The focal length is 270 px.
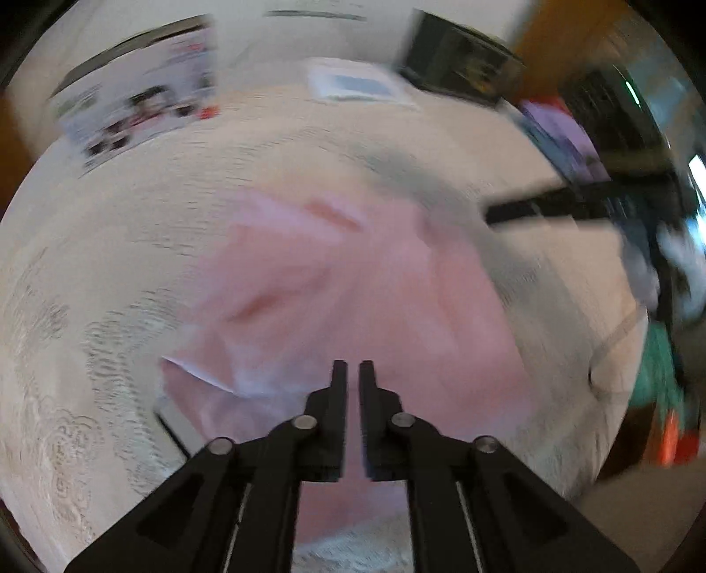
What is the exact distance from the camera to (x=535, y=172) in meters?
0.40

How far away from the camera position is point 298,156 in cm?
27.2

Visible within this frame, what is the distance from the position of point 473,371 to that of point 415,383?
52 mm

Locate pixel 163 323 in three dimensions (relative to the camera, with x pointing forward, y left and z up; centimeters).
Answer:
(18.0, 15.3, -2.1)

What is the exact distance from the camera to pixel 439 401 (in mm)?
184

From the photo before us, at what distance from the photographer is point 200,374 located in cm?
15.9

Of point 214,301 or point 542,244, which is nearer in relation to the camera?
point 214,301

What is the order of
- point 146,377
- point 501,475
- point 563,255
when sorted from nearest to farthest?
point 501,475
point 146,377
point 563,255

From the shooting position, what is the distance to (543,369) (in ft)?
0.75

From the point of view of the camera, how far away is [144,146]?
0.23m

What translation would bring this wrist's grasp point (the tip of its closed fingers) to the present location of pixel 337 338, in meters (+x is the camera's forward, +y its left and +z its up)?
(0.057, 0.011, 0.007)

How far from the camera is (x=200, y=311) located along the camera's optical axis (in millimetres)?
183

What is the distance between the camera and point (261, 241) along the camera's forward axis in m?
0.21

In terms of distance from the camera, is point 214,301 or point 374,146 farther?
point 374,146

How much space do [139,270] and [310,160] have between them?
210 millimetres

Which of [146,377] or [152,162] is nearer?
[146,377]

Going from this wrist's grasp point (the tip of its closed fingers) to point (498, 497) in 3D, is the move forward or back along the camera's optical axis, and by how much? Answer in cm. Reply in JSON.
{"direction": "back", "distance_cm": 8.5}

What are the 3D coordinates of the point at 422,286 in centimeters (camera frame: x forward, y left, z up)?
(21.7, -5.5, 0.9)

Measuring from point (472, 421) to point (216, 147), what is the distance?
0.38m

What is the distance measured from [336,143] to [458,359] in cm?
27.2

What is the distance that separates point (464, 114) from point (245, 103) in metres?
0.40

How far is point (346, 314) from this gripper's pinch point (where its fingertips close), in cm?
6.9

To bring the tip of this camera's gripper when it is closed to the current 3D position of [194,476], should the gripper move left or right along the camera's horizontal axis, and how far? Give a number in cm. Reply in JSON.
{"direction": "left", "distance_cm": 4.3}

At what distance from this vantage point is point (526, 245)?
0.965 feet

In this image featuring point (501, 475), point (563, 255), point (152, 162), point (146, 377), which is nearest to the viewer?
point (501, 475)

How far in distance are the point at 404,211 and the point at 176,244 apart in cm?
21.6

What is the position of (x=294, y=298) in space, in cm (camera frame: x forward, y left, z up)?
(19.4, 4.3, -0.1)
